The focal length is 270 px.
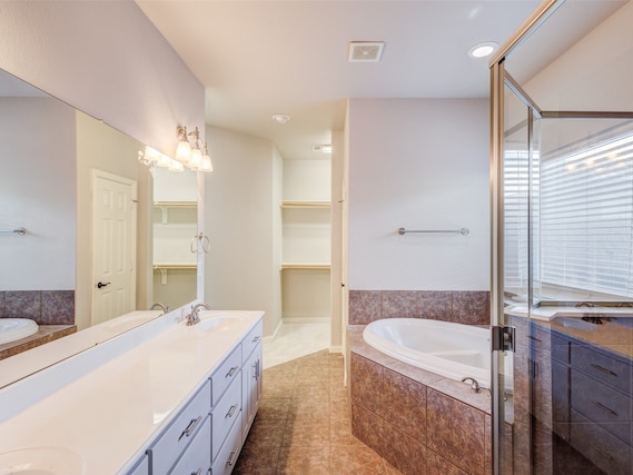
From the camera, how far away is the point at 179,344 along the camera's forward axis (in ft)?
4.99

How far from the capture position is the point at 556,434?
1367mm

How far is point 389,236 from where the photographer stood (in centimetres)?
239

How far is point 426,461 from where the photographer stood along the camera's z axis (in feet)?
4.66

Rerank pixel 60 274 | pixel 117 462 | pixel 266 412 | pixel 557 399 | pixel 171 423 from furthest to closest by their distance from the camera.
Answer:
pixel 266 412 > pixel 557 399 > pixel 60 274 > pixel 171 423 > pixel 117 462

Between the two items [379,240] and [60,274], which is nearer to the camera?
[60,274]

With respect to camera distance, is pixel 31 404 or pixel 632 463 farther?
pixel 632 463

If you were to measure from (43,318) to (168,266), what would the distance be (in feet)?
2.53

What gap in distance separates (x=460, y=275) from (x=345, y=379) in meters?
1.41

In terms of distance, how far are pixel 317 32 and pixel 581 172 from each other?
65.5 inches

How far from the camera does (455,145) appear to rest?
2.35 meters

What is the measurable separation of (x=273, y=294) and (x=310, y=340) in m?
0.78

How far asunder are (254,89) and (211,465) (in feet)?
8.05

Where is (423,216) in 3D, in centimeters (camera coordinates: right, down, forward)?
(96, -19, 237)

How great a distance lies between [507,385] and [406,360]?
558 millimetres

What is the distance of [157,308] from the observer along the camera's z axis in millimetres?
1672

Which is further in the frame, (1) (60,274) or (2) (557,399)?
(2) (557,399)

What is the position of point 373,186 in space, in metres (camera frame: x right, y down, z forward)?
(0.52, -0.46, 2.39)

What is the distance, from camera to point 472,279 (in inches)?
92.1

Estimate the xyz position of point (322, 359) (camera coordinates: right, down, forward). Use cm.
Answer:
(7, 135, 298)

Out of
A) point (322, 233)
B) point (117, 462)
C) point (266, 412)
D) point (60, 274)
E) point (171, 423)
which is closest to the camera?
point (117, 462)

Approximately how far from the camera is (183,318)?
1920 mm

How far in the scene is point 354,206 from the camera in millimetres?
2395
